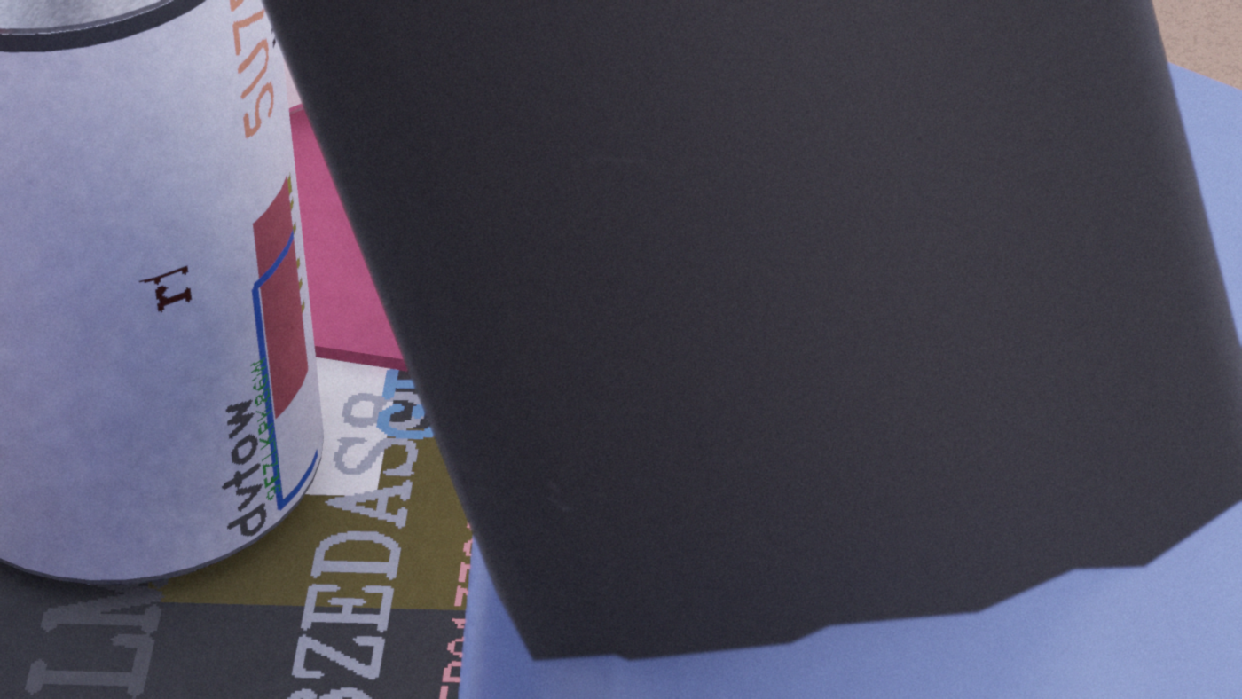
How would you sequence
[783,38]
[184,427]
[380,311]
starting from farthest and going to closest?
[380,311] > [184,427] > [783,38]

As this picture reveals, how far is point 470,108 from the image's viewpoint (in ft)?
1.431

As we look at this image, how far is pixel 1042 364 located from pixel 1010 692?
3.0cm

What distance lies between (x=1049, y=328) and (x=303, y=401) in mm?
392

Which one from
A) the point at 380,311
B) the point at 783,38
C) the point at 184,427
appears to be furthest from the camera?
the point at 380,311

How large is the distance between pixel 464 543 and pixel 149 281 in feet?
0.265

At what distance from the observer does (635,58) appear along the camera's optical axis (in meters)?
0.428

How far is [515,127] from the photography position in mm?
436

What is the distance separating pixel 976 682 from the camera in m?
0.464

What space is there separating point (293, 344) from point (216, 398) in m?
0.019

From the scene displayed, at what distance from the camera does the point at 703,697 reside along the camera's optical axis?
471 millimetres

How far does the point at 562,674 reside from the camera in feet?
1.608

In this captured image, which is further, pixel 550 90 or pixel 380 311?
pixel 380 311

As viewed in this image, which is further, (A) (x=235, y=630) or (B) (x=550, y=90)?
(A) (x=235, y=630)

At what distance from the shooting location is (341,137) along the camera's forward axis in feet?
1.489

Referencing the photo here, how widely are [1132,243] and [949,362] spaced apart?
2.4 cm

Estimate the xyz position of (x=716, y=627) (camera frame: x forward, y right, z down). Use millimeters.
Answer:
(473, 9, 26)

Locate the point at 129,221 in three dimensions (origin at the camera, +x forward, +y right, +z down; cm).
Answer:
(78.8, -7.6, -2.0)

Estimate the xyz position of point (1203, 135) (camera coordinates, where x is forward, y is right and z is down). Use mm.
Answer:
(536, 61, -23)

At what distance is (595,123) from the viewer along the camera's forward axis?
1.419 ft

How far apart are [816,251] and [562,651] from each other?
0.065 m

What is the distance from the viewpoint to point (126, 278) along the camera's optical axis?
0.794 m

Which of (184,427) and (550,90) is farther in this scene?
(184,427)
